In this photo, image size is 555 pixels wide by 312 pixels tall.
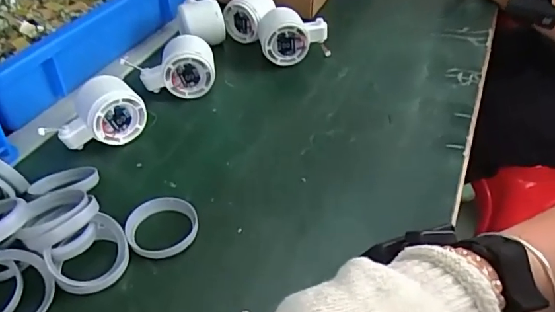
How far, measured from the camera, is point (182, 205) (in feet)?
1.390

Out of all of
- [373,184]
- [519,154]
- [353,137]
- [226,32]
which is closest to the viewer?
[373,184]

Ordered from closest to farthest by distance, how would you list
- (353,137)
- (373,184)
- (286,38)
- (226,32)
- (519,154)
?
(373,184)
(353,137)
(286,38)
(226,32)
(519,154)

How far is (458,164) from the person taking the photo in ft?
1.484

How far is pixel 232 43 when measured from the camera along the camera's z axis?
660 millimetres

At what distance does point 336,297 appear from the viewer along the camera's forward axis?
0.725 feet

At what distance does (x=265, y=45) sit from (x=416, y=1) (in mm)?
344

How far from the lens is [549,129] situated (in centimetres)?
86.1

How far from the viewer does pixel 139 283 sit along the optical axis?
370 mm

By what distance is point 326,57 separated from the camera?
0.622 metres

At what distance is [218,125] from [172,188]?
0.101m

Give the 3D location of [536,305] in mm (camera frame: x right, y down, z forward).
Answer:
(132, 76, 243)

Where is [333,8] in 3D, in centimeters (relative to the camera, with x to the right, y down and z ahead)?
(9.3, -24.3, 78.6)

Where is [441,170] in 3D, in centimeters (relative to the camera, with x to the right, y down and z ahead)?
(15.5, 1.4, 45.1)

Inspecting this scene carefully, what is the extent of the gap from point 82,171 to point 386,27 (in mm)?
494

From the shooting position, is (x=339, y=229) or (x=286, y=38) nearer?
(x=339, y=229)

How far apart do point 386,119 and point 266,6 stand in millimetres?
267

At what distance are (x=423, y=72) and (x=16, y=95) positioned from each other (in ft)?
1.522

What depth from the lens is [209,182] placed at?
448mm

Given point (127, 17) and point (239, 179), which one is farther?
point (127, 17)

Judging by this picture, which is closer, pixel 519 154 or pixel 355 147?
pixel 355 147

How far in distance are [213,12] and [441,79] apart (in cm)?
29.9

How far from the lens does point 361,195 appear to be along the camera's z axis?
0.437 meters
